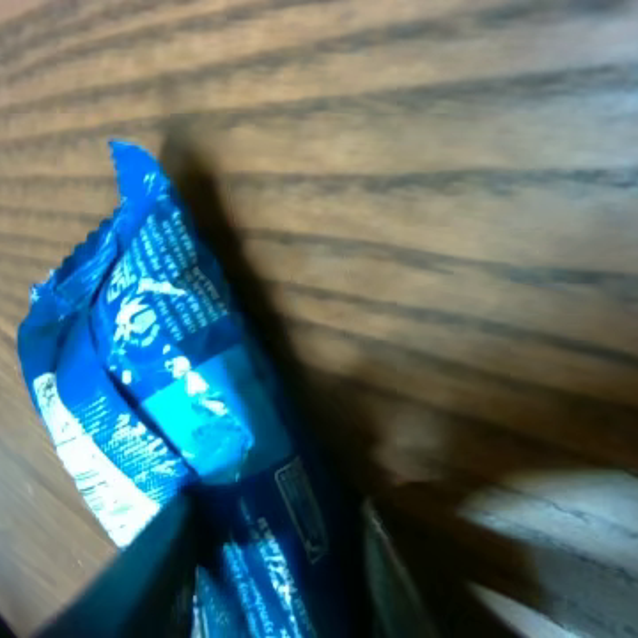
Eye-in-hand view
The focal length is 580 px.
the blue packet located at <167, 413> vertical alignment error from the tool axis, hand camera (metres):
up: 0.023
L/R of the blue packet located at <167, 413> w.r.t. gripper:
left
